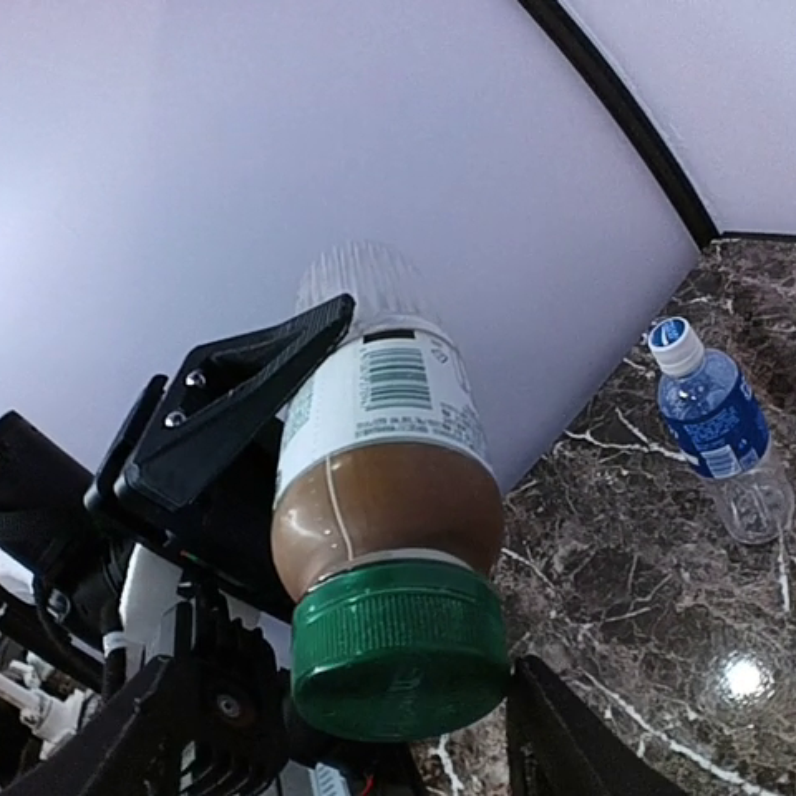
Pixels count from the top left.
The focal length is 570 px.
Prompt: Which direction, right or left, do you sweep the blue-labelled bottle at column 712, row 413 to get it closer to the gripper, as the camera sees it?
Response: left

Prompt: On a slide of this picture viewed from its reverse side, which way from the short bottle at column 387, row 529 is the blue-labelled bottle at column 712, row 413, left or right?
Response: left

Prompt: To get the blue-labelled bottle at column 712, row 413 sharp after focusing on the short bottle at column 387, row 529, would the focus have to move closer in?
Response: no

